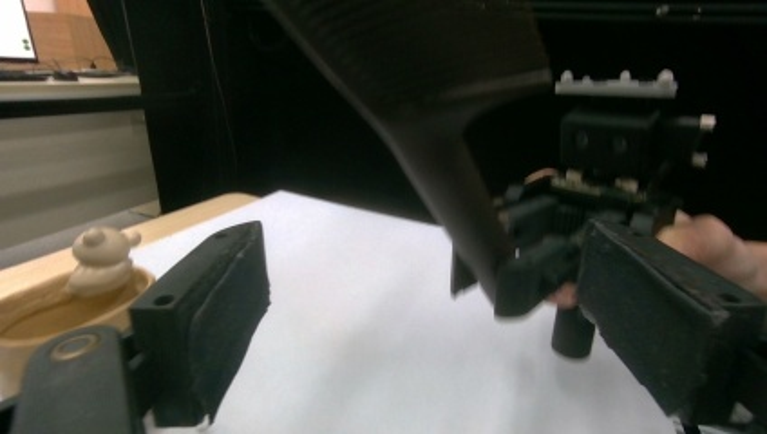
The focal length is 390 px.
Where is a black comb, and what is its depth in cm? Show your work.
Location: (424, 60)
Edge pixels: (388, 143), (536, 30)
Size in the image = sqrt((536 - 388)^2 + (143 - 30)^2) = 186 px
Real size: about 4.5 cm
Depth = focal length * real size / size in the image = 390 * 4.5 / 186 = 9.4 cm
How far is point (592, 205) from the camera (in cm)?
20.0
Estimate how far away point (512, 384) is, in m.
0.276
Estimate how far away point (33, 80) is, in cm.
128.1
